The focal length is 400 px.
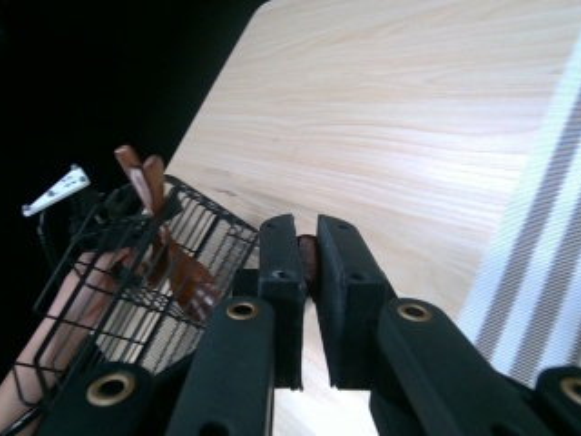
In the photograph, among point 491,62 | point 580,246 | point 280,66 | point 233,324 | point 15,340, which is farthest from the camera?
point 15,340

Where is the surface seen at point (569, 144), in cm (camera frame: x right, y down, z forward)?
(18.5, -4.9, 27.4)

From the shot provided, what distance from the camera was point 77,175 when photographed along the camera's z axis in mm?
432

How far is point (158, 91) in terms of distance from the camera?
3.693 ft

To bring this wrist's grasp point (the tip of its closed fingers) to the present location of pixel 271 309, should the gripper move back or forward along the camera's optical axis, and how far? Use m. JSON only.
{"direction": "back", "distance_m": 0.041}

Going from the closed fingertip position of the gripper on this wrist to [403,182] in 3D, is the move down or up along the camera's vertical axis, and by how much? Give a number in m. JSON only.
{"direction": "up", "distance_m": 0.036}

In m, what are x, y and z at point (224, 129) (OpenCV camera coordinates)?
(-0.097, -0.128, 0.567)

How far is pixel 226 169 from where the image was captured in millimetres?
517

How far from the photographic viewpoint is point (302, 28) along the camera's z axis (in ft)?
1.811

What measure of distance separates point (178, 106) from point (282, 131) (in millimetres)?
806

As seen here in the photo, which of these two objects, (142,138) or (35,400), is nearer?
(35,400)

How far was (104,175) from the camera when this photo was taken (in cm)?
108.0

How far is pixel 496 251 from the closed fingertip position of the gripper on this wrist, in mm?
210

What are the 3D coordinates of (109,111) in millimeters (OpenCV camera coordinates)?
(-496, -292, 1048)

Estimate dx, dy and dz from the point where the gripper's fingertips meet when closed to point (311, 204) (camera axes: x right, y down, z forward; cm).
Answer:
(1.9, -2.0, 28.3)

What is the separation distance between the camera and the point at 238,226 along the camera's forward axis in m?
0.450

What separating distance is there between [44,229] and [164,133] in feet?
2.578

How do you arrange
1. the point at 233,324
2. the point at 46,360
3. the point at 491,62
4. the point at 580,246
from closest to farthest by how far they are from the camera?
the point at 233,324 → the point at 580,246 → the point at 491,62 → the point at 46,360

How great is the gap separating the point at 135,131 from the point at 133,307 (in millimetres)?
747

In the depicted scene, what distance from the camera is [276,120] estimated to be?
0.491 meters

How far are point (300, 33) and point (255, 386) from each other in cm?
56.8

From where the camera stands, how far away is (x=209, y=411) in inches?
1.94

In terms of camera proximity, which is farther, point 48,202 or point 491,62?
point 48,202

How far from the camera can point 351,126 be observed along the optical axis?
1.339 ft

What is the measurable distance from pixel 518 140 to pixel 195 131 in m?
0.464

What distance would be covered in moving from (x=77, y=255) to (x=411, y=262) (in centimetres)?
37.9

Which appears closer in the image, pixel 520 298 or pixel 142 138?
pixel 520 298
